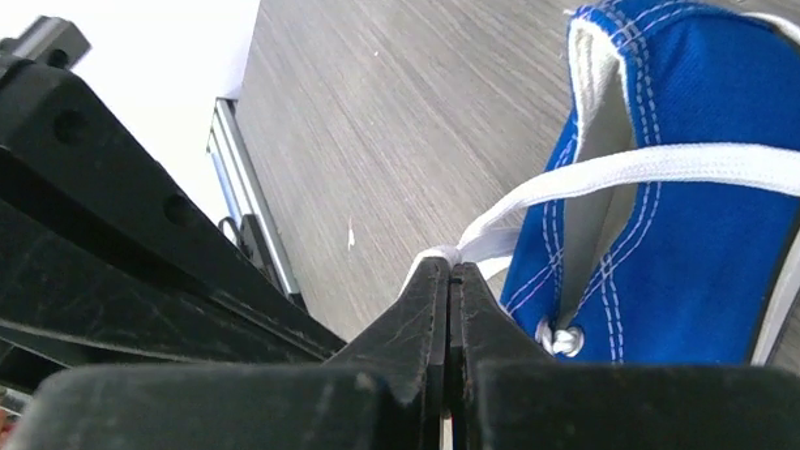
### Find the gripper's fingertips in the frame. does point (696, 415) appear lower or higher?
Lower

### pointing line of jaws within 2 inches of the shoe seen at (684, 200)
No

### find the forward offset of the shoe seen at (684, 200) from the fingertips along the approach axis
0.014 metres

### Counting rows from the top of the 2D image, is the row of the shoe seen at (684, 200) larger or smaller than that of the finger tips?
Smaller

